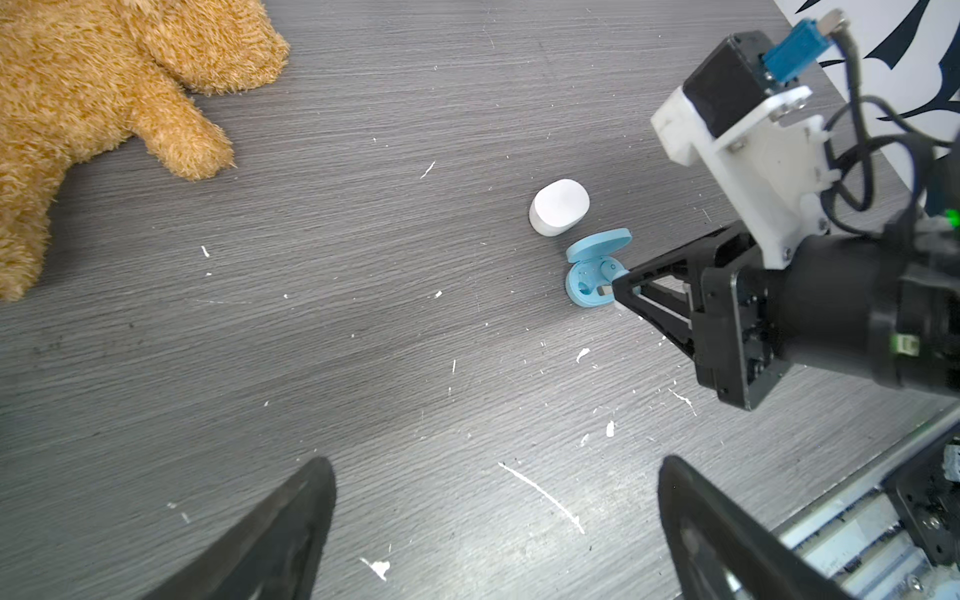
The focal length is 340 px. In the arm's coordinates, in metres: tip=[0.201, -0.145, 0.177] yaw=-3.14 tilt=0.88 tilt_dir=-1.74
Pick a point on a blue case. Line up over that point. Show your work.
Blue case: at (586, 285)
Spot straight below the gripper: (441, 452)
Gap right in the picture ~ 0.120 m
Gap up in the picture ~ 0.125 m
Picture right, in the arm's axes = (cos(yaw), sin(yaw)) = (cos(-3.14), sin(-3.14)) = (-1.000, -0.002)
Picture up, in the arm's axes = (-sin(yaw), cos(yaw)) = (0.002, -1.000)
Move = gap right * picture right + gap up * picture up = 0.120 * (-1.000, -0.002) + 0.125 * (0.002, -1.000) = (-0.120, -0.125) m
New position = tip + move = (0.201, -0.145) + (-0.120, -0.125) = (0.081, -0.270) m
Length of the move = sqrt((-0.120)**2 + (-0.125)**2) = 0.173 m
Lined up to begin with (within 0.02 m)? 0.173 >= 0.02, so no
